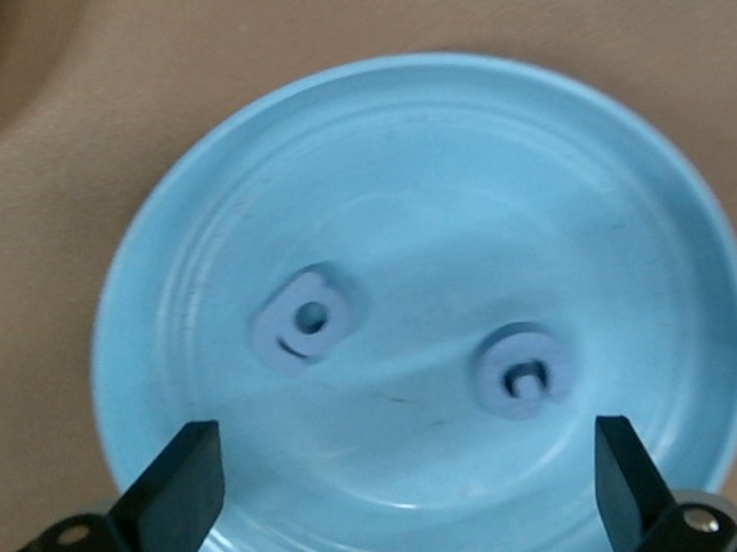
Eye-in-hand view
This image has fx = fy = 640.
Depth estimate for the blue plate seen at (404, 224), please. [centimeters]
20.0 cm
in gripper-cam coordinates, is the blue plate an up move or a down move?
up
How far should you strafe to line up with the blue plate (centimeters)?
0.3 cm to the left
